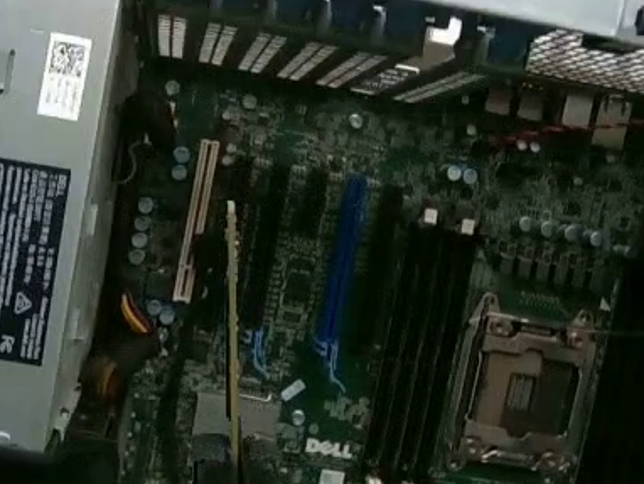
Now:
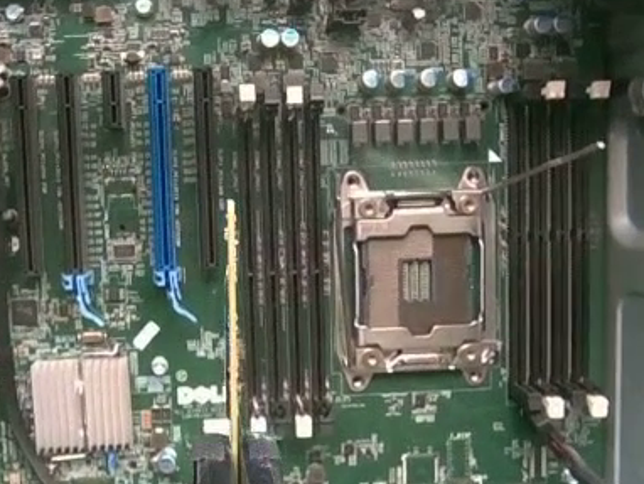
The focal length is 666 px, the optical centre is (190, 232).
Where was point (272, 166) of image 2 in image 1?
[427, 273]
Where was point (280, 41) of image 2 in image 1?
[462, 177]
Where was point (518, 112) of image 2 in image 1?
[633, 273]
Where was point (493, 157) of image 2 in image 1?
[604, 305]
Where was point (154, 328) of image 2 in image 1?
[300, 385]
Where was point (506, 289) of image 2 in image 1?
[589, 414]
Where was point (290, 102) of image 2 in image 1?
[463, 231]
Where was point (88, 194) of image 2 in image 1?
[274, 265]
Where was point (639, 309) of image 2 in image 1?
out of view
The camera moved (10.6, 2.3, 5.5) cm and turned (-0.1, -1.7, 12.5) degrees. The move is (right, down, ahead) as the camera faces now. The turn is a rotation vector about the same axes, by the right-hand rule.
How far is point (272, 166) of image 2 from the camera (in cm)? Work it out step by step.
Match in image 1: (427, 273)
Lens distortion: small
Corrected for the turn = (427, 273) rotated by (0.1, 1.7, -12.5) degrees = (453, 217)
Shift in x = 453 - 272 = 181 px
Pixels from centre = 453 - 190 = 263 px
Depth = (focal length · move right - pixels from centre · move ahead) / shift = (666 · 10.6 - 263 · 5.5) / 181 = (7059.6 - 1446.5) / 181 = 5613.1 / 181 = 31.0 cm
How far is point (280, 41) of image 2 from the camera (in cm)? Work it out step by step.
Match in image 1: (462, 177)
Lens distortion: small
Corrected for the turn = (462, 177) rotated by (0.1, 1.7, -12.5) degrees = (466, 115)
Shift in x = 466 - 280 = 186 px
Pixels from centre = 466 - 190 = 276 px
Depth = (focal length · move right - pixels from centre · move ahead) / shift = (666 · 10.6 - 276 · 5.5) / 186 = (7059.6 - 1518) / 186 = 5541.6 / 186 = 29.8 cm
